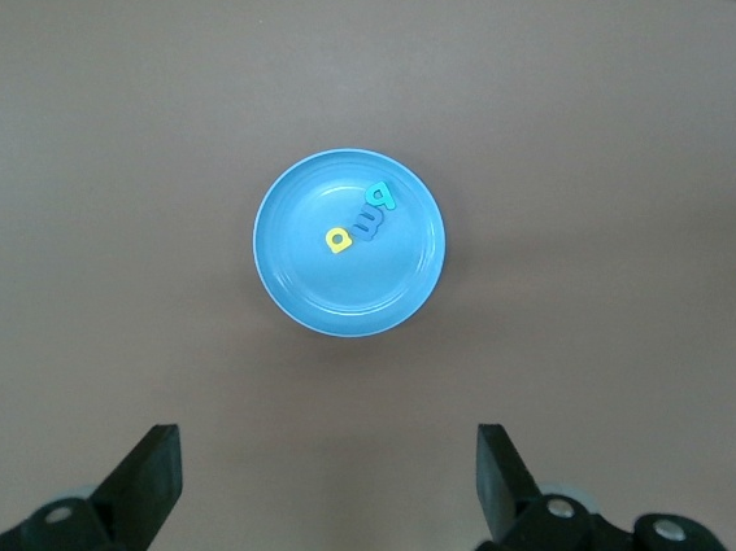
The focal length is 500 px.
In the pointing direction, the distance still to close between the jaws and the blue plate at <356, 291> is 14.9 inches.
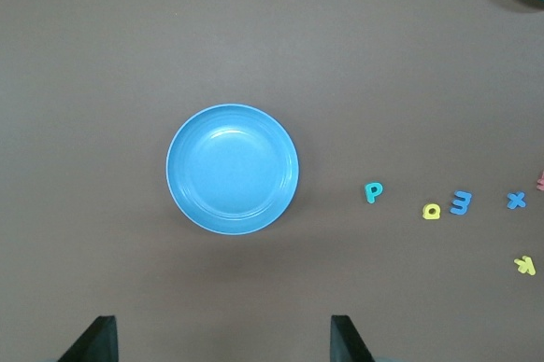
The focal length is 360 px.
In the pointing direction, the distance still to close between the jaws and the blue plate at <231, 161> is 15.7 inches.
